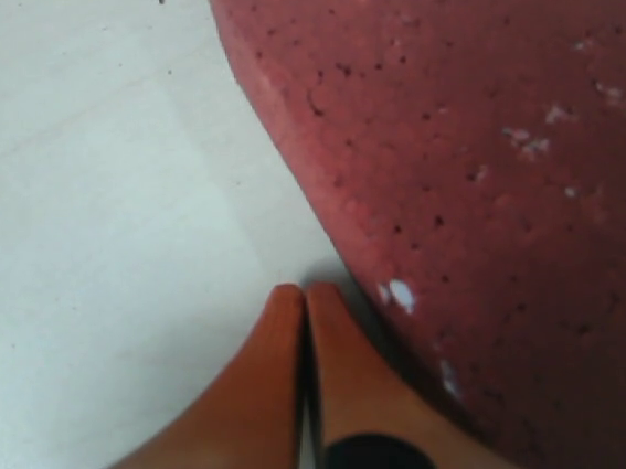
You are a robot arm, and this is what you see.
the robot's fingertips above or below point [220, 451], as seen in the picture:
above
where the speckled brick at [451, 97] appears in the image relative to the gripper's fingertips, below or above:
above
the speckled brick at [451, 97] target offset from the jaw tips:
right: 25 mm, up: 53 mm, back: 7 mm
